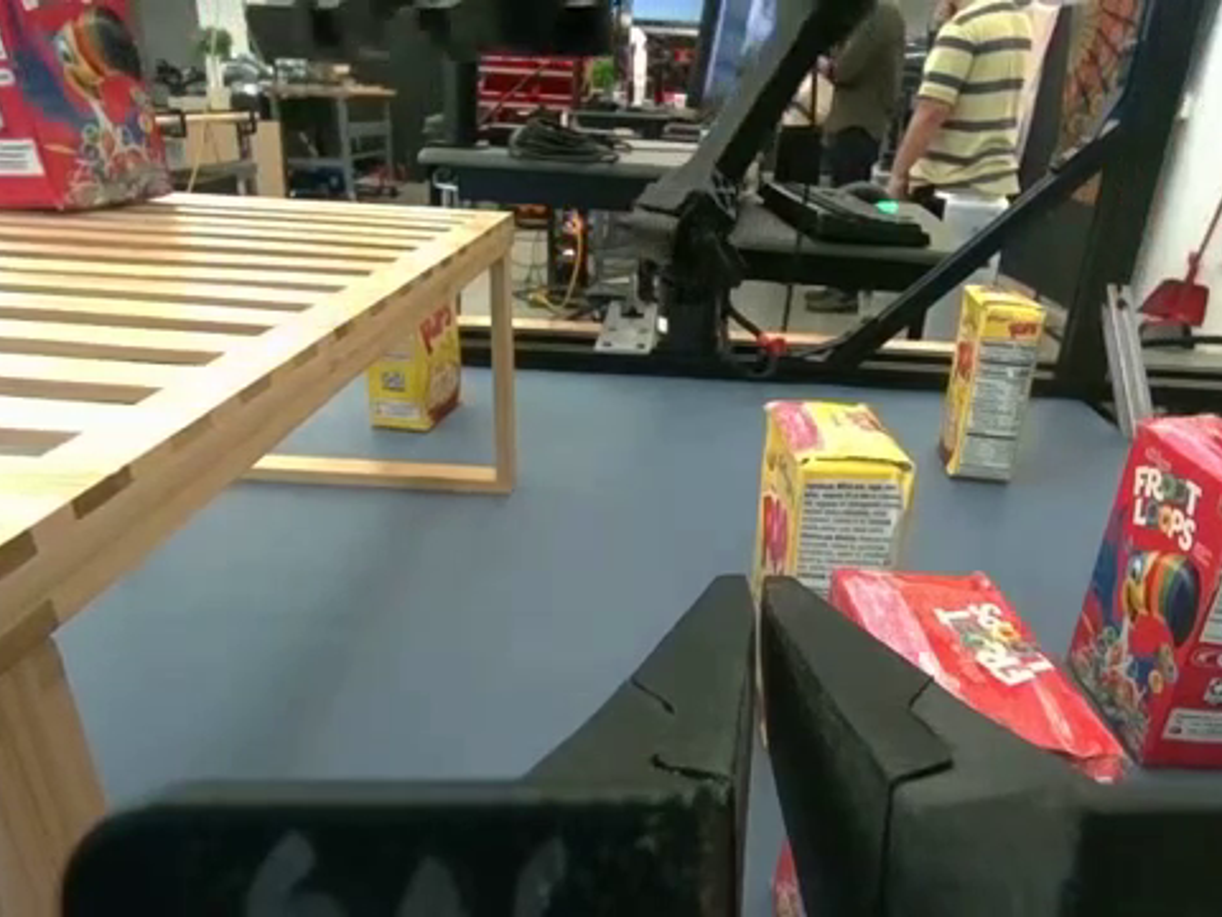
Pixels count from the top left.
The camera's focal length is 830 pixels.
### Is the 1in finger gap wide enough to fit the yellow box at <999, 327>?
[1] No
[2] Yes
[1] No

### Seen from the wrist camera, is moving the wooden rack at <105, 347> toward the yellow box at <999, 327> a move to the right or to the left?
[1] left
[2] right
[2] right

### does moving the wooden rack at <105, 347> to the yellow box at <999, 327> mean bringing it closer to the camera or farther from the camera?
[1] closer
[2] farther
[2] farther

